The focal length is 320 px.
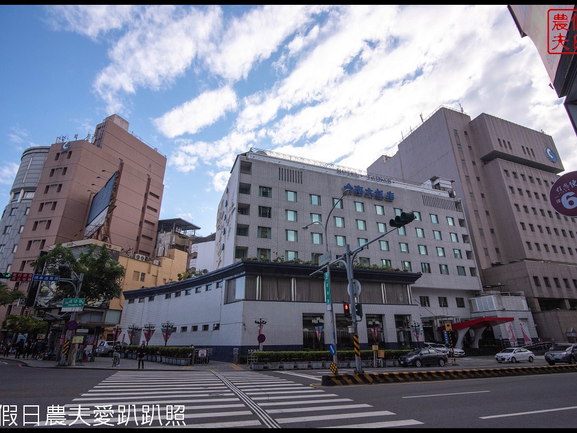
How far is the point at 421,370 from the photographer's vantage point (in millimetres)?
23089

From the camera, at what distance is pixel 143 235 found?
75.8m

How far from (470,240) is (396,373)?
44.6m

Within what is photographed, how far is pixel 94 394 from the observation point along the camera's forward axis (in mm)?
12049

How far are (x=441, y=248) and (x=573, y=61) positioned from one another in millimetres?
42972

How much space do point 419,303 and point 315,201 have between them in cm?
2097

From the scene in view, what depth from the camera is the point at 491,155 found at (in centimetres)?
6596

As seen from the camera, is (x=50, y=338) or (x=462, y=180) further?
(x=462, y=180)

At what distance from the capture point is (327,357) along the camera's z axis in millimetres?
28512

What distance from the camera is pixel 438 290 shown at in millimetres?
47177

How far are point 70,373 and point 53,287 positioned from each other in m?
30.7

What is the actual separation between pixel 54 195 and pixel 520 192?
315 ft

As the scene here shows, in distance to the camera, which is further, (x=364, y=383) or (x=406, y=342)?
(x=406, y=342)

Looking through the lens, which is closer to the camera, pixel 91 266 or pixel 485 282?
pixel 91 266

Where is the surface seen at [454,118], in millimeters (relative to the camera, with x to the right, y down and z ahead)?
(36161, -21420, 68217)

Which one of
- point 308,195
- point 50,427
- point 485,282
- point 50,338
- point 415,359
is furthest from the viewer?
point 485,282

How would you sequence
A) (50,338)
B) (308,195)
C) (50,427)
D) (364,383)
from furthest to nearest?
(308,195) → (50,338) → (364,383) → (50,427)

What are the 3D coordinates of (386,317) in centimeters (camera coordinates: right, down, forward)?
(1133, 1156, 3612)

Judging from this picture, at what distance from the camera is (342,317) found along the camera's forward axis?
34.4 metres

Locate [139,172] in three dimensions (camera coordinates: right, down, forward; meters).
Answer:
(-36.57, -10.86, 78.44)

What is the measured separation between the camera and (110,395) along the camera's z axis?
11.8 m

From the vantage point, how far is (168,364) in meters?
29.4

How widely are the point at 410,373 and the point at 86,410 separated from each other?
573 inches
